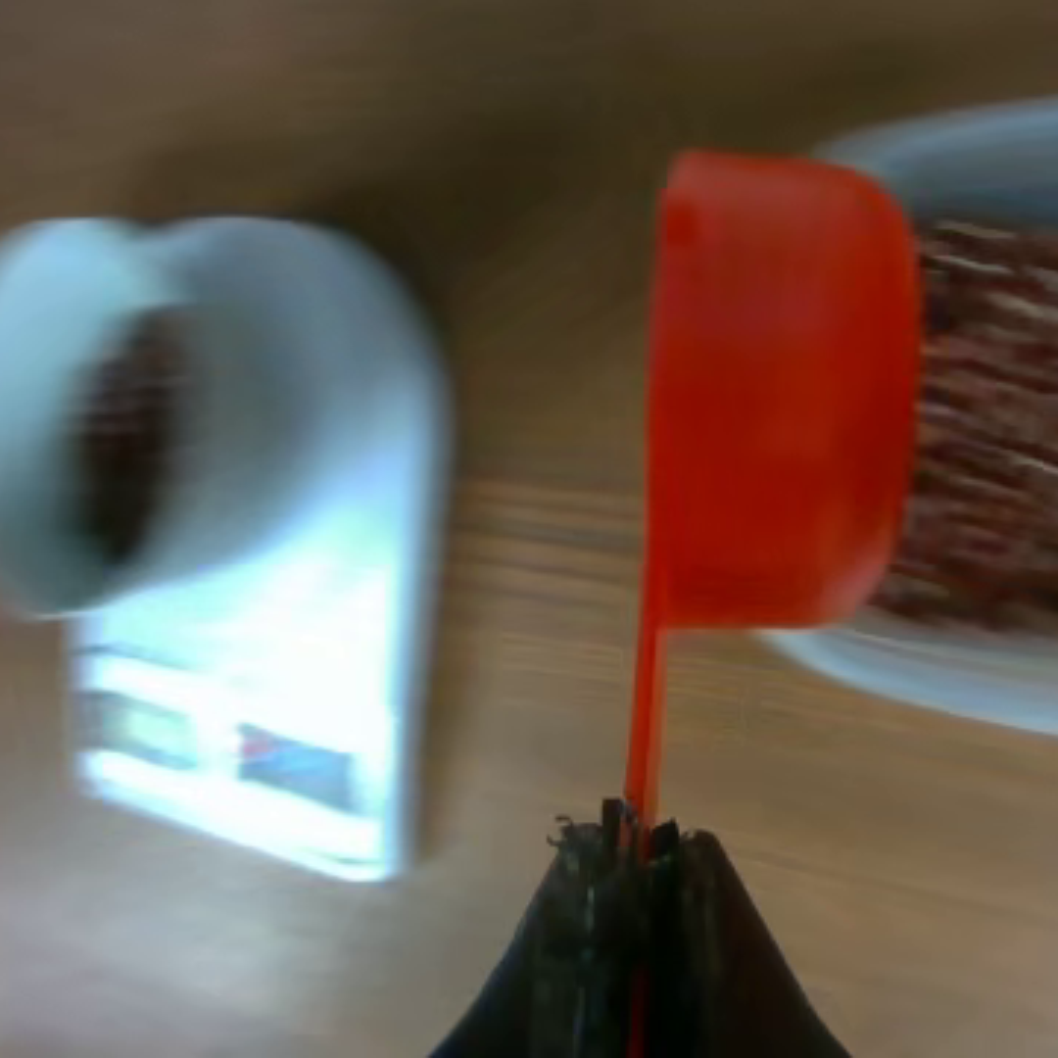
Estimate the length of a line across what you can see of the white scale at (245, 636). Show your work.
True size ≈ 22.4 cm
Edges: (150, 811), (205, 220)
Size in pixels = √((205 − 150)² + (811 − 220)²) = 594 px
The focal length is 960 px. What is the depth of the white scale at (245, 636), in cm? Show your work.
Depth = focal length × true size / size in pixels = 960 × 22.4 / 594 = 36.2 cm
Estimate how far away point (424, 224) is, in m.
0.34
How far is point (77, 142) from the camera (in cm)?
42.0
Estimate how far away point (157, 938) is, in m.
0.39
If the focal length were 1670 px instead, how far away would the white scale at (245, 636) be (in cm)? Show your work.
Depth = focal length × true size / size in pixels = 1670 × 22.4 / 594 = 63.0 cm
